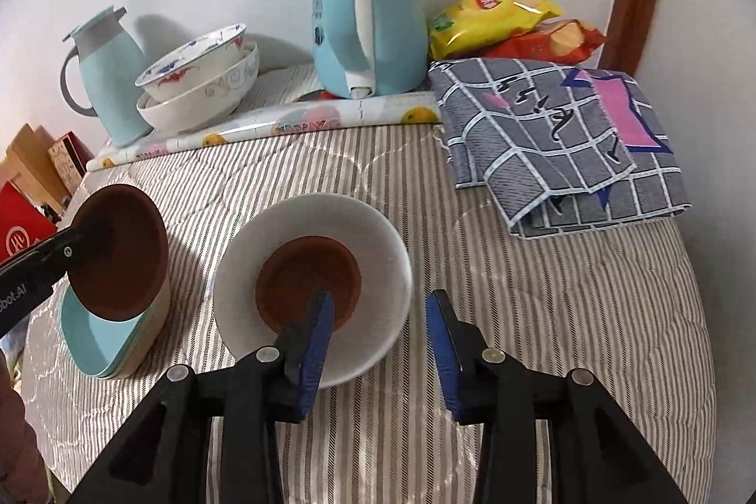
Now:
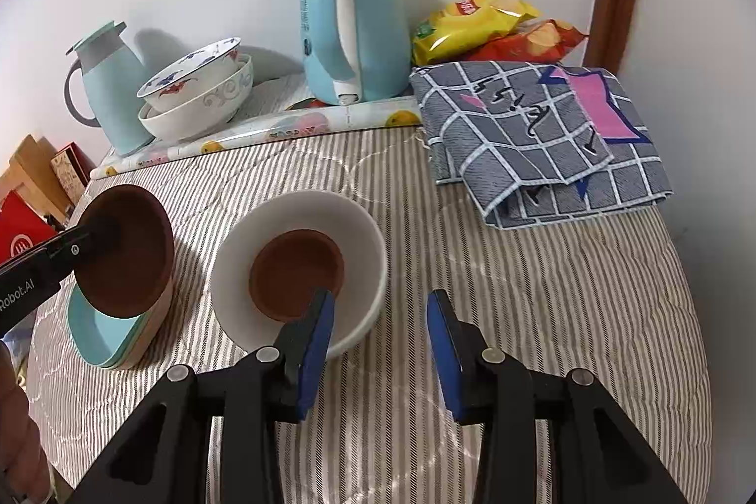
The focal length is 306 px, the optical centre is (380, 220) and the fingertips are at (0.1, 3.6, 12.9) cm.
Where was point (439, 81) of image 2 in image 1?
[462, 78]
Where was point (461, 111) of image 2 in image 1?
[486, 112]
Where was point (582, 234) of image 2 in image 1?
[603, 245]
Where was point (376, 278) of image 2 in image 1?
[394, 291]
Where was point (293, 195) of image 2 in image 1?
[304, 198]
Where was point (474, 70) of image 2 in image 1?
[497, 68]
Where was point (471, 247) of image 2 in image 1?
[493, 257]
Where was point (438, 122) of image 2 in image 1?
[461, 121]
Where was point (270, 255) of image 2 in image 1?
[279, 263]
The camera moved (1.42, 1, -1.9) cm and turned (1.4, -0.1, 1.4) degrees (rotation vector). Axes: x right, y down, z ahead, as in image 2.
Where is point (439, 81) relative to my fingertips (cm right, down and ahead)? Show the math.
In image 1: (462, 78)
Lens distortion: too large to triangulate
Depth by eye: about 27.7 cm
Right of the camera: about 5.8 cm
Down from the camera: about -13.7 cm
Offset = (right, down, depth) - fingertips = (5.8, -13.7, 27.7) - (0.1, 3.6, 12.9) = (5.7, -17.3, 14.8) cm
If I closed now, would that point be between the fingertips? no
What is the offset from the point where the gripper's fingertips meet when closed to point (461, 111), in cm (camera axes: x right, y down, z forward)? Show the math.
In image 1: (486, 112)
Lens distortion: too large to triangulate
Depth by eye: about 24.9 cm
Right of the camera: about 7.1 cm
Down from the camera: about -9.5 cm
Offset = (right, down, depth) - fingertips = (7.1, -9.5, 24.9) - (0.1, 3.6, 12.9) = (7.0, -13.1, 12.0) cm
If I closed now, would that point be between the fingertips? no
